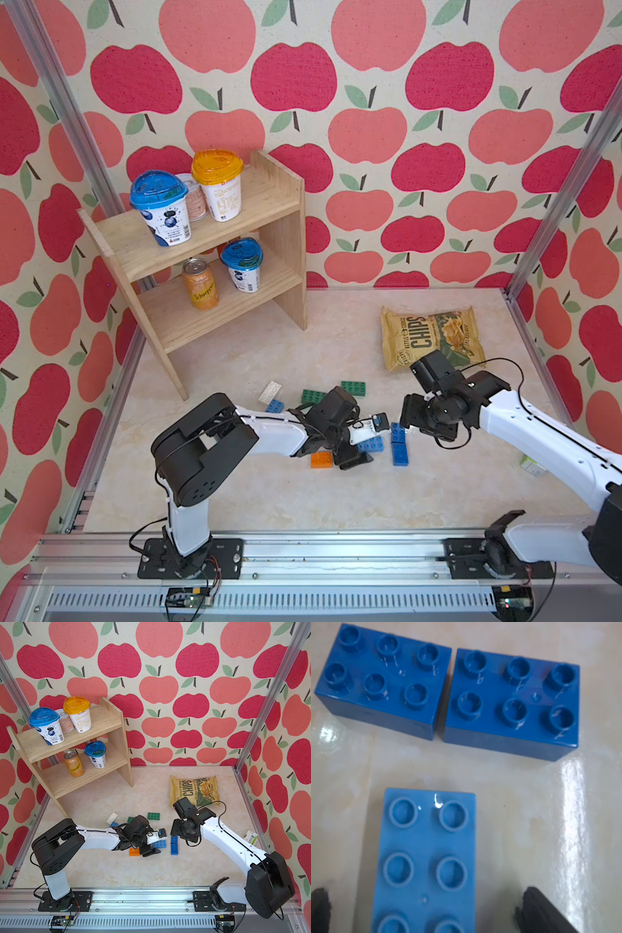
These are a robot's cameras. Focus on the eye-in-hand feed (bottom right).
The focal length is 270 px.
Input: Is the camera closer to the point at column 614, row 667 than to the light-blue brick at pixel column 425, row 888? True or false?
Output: false
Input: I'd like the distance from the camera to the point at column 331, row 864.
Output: By my estimate, the point at column 331, row 864 is 101 mm from the camera.
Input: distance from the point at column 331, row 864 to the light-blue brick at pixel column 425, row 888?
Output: Taking depth into account, the point at column 331, row 864 and the light-blue brick at pixel column 425, row 888 are 44 mm apart.
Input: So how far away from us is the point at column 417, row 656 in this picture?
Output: Relative to the camera, the point at column 417, row 656 sits at a depth of 96 mm.
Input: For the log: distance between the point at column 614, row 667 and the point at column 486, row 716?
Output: The 3D distance between the point at column 614, row 667 and the point at column 486, row 716 comes to 73 mm.
